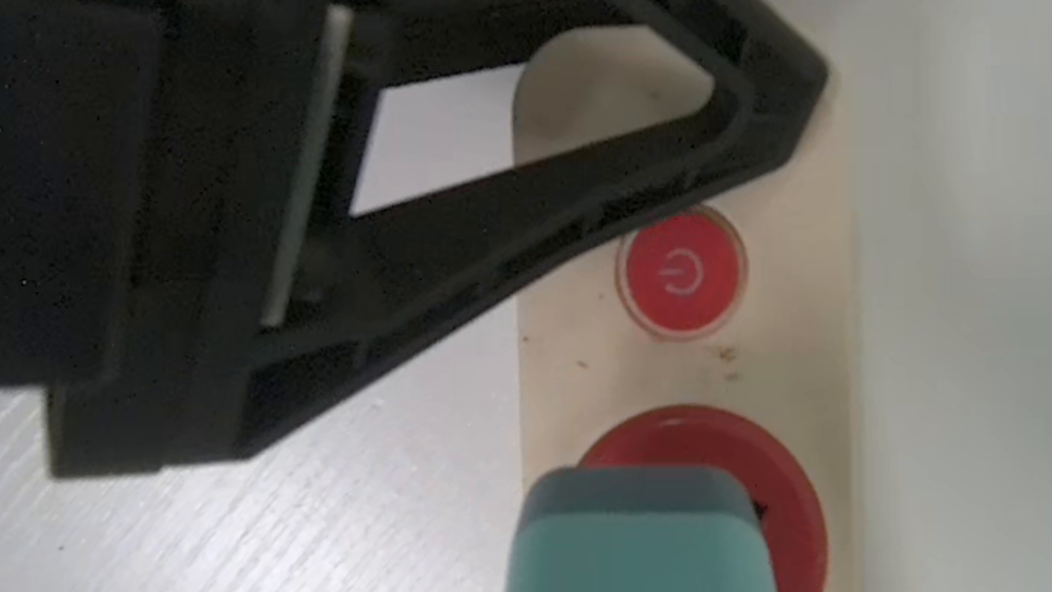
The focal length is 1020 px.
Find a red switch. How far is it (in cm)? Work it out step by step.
Position in the image: (681, 267)
Edge pixels: (625, 300), (743, 253)
Size in the image = sqrt((743 - 625)^2 + (300 - 253)^2) = 127 px
True size: about 1.8 cm
Distance from the camera = focal length * true size / size in the image = 1020 * 1.8 / 127 = 14.5 cm
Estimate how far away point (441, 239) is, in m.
0.116
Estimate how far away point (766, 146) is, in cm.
13.8
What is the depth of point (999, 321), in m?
0.162
